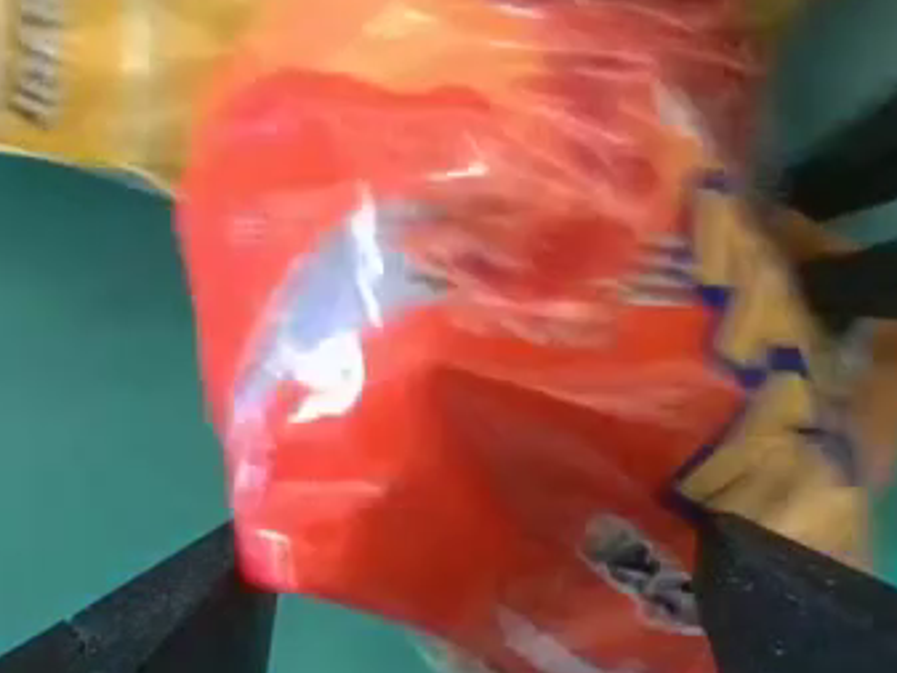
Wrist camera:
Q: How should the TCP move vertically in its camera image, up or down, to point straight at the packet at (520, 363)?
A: Up
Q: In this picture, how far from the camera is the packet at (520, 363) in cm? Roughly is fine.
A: Approx. 8 centimeters
